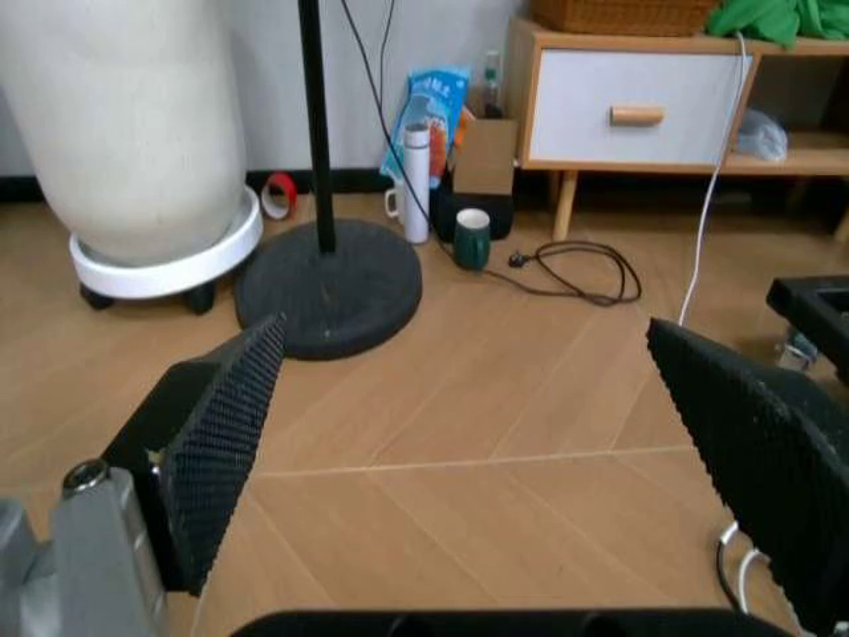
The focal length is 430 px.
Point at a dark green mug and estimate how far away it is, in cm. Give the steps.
Pixel: (471, 239)
Opposite edges: (454, 240), (490, 240)
Span in the image = 490 - 454 = 36 px
True span ~ 8.6 cm
Depth = focal length * true span / span in the image = 430 * 8.6 / 36 = 102.7 cm
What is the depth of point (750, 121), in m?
1.093
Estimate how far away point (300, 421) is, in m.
0.741
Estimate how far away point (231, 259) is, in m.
0.937
